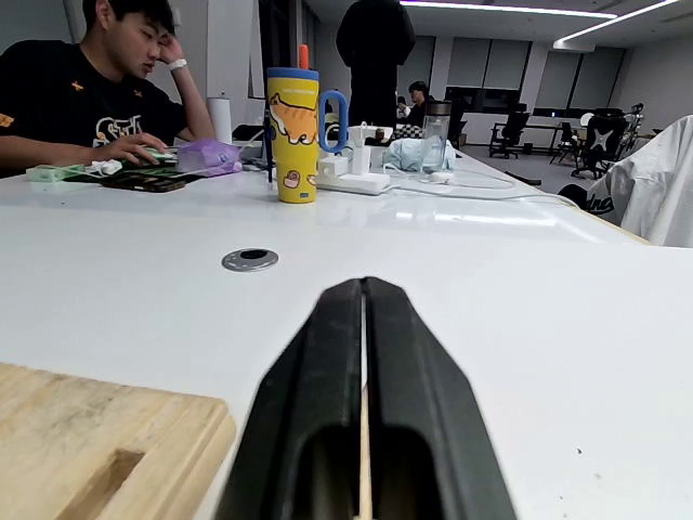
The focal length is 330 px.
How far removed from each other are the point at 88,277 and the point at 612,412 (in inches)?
16.53

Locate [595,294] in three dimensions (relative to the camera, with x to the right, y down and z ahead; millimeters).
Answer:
(234, 18, 319)

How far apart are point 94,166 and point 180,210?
0.379m

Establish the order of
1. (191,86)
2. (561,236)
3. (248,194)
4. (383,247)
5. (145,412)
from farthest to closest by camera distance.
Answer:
1. (191,86)
2. (248,194)
3. (561,236)
4. (383,247)
5. (145,412)

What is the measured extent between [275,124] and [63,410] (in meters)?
0.501

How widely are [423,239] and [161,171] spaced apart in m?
0.640

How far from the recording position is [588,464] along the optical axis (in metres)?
0.159

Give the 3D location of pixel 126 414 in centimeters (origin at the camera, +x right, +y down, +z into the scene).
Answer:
(-10.1, 6.2, 14.6)

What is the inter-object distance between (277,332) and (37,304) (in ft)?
0.651

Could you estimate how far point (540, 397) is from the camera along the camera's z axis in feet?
0.651

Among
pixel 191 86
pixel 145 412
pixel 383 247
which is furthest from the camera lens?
pixel 191 86

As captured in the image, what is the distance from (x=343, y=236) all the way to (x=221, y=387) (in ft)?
0.907

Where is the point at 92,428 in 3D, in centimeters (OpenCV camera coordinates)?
(-11.0, 6.5, 13.9)

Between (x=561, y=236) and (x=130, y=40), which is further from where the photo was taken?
(x=130, y=40)

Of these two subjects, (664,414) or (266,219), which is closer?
(664,414)

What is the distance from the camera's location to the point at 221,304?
27.3 cm

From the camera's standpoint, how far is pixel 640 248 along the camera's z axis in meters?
0.438

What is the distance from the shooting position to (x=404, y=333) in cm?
7.1

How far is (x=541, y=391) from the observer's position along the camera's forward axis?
0.202m

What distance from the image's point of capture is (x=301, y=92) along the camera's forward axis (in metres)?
0.516

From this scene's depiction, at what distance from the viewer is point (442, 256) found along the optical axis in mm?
388

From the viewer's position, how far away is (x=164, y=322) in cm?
24.9

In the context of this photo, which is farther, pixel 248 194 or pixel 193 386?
pixel 248 194
